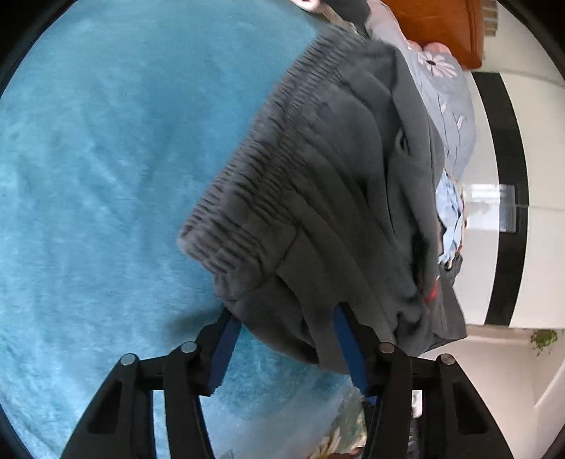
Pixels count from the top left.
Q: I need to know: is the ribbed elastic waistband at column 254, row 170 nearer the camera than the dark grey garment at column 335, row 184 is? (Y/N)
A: Y
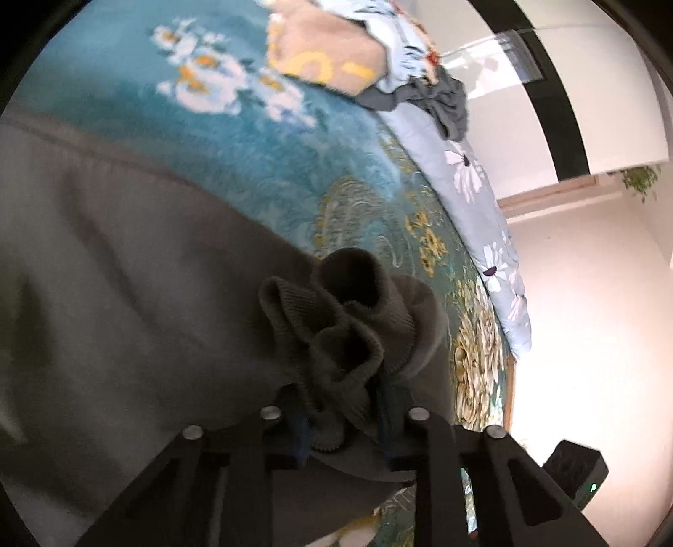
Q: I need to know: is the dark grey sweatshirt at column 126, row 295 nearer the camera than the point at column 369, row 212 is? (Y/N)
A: Y
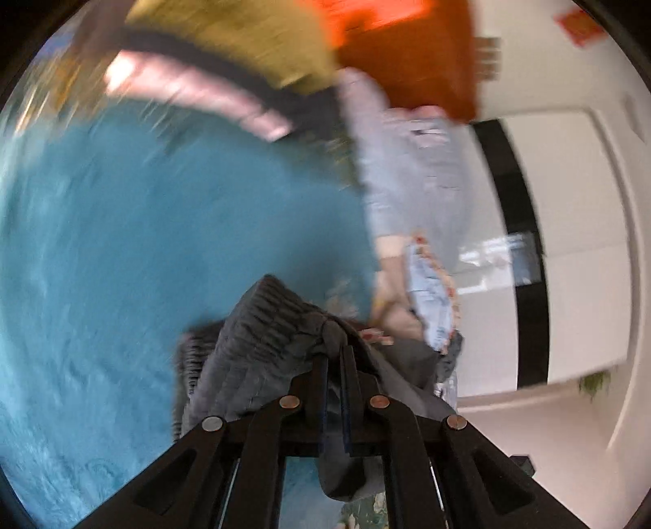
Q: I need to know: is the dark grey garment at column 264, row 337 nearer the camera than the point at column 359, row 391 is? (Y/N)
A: N
